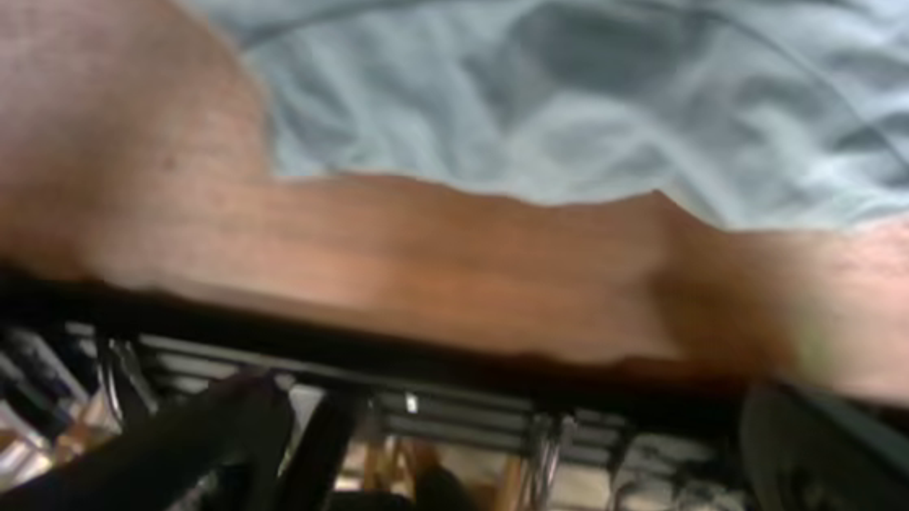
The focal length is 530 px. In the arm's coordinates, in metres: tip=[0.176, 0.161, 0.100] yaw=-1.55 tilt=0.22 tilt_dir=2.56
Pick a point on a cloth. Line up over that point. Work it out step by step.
Cloth: pixel (810, 96)
Spot straight below the gripper: (552, 207)
Error right in the image ≈ 0.070 m
Error up in the image ≈ 0.037 m
Image right, in the arm's axes = (cos(yaw), sin(yaw)) = (cos(-1.55), sin(-1.55)) = (0.021, -1.000)
Image up, in the arm's axes = (-sin(yaw), cos(yaw)) = (1.000, 0.021)
Move = error right × image right + error up × image up = 0.070 × (0.021, -1.000) + 0.037 × (1.000, 0.021) = (0.038, -0.069) m
New position = tip + move = (0.176, 0.161) + (0.038, -0.069) = (0.214, 0.092) m
Distance to move = √(0.038² + (-0.069)²) = 0.079 m
Lined up to begin with (within 0.02 m)? 0.079 ≥ 0.02, so no
